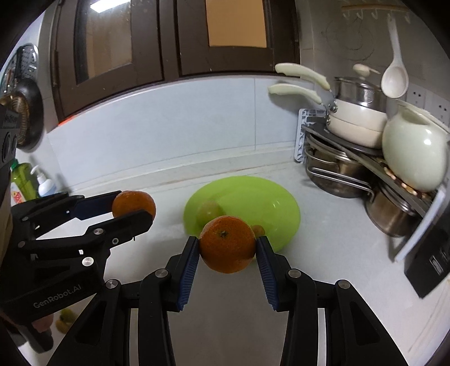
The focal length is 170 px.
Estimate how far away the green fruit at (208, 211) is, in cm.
30.7
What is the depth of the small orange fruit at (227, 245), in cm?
11.7
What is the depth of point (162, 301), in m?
0.06
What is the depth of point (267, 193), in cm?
37.3
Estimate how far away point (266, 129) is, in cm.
44.1
